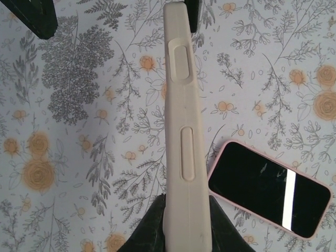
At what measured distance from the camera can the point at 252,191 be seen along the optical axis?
0.916ft

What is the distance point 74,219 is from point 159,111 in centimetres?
18.5

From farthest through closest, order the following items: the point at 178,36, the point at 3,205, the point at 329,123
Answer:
1. the point at 3,205
2. the point at 329,123
3. the point at 178,36

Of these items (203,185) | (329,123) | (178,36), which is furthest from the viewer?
(329,123)

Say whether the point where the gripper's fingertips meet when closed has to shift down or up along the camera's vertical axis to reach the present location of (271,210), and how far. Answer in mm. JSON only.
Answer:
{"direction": "down", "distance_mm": 71}

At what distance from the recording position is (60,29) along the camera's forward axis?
32.7 cm

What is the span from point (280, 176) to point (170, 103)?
253mm

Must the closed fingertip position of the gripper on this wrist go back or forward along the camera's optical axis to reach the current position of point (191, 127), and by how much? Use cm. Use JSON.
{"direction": "back", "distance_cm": 2.0}

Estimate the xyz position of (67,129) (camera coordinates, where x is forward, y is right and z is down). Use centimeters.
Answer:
(31.8, -13.7, 0.5)

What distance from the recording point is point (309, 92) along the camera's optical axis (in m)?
0.289

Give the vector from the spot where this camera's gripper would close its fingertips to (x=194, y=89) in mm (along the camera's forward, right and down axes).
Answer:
(-13, 2, -48)

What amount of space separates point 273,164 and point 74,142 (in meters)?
0.265

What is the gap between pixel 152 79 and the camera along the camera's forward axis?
311 mm

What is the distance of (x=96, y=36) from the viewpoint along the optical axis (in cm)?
32.2

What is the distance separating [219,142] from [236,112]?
0.150 ft

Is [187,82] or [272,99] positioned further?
[272,99]

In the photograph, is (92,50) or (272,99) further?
(92,50)

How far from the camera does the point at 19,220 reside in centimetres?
31.8

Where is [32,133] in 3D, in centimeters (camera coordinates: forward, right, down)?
(32.3, -18.7, 1.0)

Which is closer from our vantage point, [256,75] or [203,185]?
[203,185]

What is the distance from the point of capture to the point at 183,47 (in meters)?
0.095

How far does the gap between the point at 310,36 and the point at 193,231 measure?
0.332 meters

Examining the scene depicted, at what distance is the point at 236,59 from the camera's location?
11.85 inches

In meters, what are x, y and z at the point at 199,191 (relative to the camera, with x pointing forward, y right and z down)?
(0.067, 0.009, 0.019)

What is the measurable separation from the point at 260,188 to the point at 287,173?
0.038 m

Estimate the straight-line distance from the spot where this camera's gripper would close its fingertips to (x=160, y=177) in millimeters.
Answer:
211

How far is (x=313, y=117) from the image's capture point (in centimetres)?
28.7
